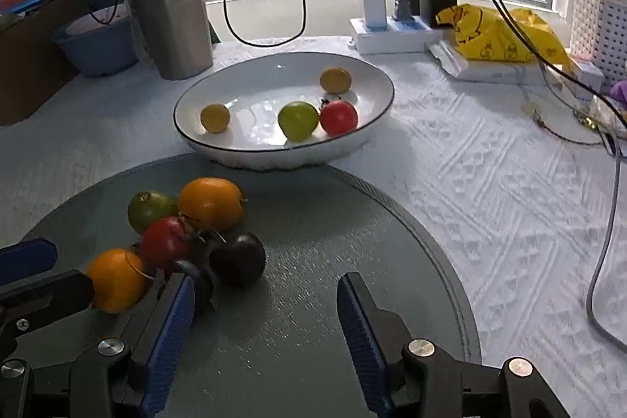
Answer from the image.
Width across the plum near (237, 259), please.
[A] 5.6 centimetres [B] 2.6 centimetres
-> [B]
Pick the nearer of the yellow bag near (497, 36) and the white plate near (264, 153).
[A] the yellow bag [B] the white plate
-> [B]
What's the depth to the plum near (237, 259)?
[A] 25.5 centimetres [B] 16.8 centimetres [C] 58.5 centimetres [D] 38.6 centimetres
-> [B]
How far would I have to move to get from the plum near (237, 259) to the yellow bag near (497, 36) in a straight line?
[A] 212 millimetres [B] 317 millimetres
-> [B]
